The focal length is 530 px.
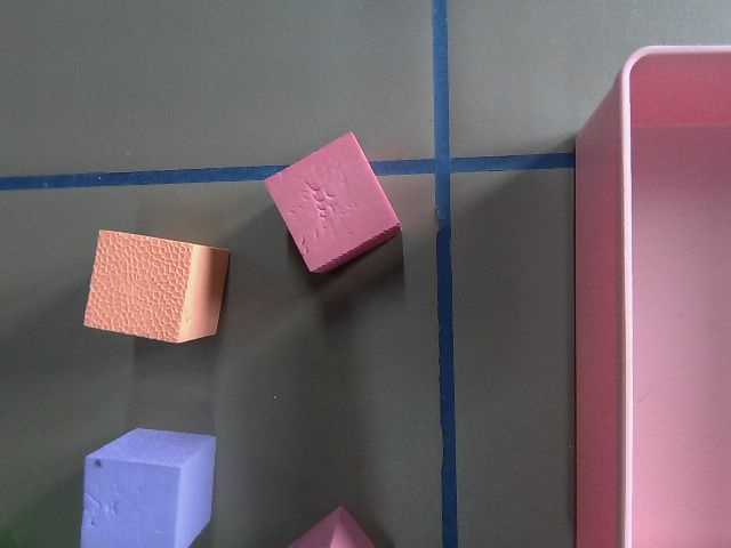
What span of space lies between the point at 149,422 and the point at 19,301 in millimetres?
131

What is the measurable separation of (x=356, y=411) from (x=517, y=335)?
0.121 m

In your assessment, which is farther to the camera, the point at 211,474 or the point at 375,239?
the point at 211,474

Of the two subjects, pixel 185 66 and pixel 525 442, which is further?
pixel 185 66

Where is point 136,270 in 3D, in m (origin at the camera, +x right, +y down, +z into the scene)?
(-0.137, -0.001, 0.315)

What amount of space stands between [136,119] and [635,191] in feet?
1.142

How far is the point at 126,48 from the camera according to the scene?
38.1 centimetres

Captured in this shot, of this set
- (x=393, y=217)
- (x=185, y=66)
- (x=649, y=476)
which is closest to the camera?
(x=393, y=217)

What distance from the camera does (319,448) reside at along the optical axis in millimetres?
366

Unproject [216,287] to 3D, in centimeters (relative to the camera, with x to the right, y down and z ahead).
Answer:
(-10.2, 1.0, 35.8)

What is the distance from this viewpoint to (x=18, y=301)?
386mm

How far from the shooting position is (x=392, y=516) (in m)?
0.361

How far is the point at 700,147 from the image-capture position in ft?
1.125

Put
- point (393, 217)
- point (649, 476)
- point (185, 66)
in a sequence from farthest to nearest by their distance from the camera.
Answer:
1. point (185, 66)
2. point (649, 476)
3. point (393, 217)

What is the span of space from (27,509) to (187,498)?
152 millimetres

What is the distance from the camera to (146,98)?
379 mm

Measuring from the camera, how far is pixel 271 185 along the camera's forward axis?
311 mm

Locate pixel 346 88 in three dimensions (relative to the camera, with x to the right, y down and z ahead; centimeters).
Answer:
(-1.4, -12.8, 36.6)

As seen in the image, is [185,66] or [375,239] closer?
[375,239]

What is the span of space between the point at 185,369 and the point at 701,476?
35.2cm

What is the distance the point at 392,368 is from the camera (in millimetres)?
362

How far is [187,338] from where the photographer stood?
325 millimetres

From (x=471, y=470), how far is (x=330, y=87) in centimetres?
28.0
